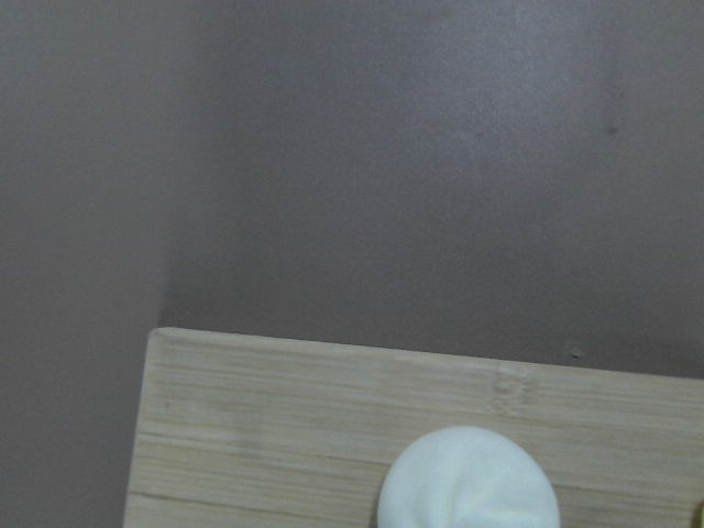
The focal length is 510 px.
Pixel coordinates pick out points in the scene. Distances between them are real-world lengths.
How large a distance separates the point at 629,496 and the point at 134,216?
0.763 ft

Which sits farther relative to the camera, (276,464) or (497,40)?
(497,40)

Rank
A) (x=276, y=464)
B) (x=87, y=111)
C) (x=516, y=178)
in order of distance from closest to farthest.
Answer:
(x=276, y=464) < (x=516, y=178) < (x=87, y=111)

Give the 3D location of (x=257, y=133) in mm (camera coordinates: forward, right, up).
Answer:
(229, -43, 58)

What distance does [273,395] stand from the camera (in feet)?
0.66

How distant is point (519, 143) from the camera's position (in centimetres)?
21.8

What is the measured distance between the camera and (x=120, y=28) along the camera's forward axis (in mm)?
241

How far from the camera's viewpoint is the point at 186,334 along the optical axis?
210mm

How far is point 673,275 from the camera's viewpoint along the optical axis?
0.21 metres

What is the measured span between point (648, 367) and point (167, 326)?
0.20 metres

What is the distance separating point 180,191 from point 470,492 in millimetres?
170

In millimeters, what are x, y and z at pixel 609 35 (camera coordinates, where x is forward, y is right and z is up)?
(219, 111, 98)

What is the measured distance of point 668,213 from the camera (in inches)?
8.26

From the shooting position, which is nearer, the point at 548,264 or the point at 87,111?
the point at 548,264

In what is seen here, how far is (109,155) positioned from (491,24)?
0.18 meters

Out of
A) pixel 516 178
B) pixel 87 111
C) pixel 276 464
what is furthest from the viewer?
pixel 87 111

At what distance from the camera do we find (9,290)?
9.17 inches

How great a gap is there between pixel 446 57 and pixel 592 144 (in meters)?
0.07

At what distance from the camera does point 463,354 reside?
21.0 cm

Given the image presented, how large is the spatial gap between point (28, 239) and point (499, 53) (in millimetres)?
230

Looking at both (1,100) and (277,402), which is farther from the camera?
(1,100)

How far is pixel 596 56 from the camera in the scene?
8.62 inches

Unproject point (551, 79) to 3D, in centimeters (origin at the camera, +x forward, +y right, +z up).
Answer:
(22.0, 8.6, 7.9)
